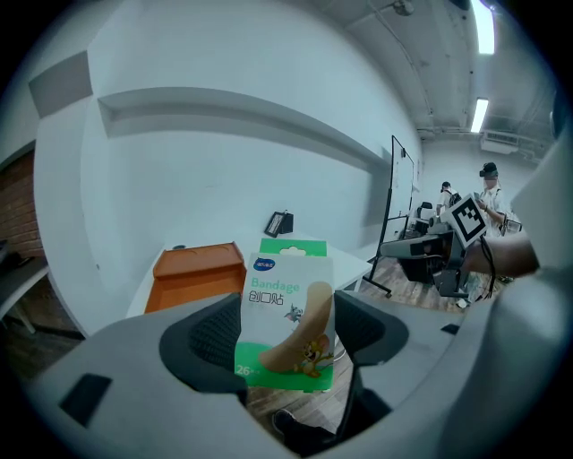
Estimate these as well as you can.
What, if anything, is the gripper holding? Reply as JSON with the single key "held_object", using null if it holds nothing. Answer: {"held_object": "box of bandages"}
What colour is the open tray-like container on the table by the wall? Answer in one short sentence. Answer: The open container is orange-brown.
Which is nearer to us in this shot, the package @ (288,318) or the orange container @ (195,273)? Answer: The package
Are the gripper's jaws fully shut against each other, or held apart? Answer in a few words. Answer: Held apart, partly open
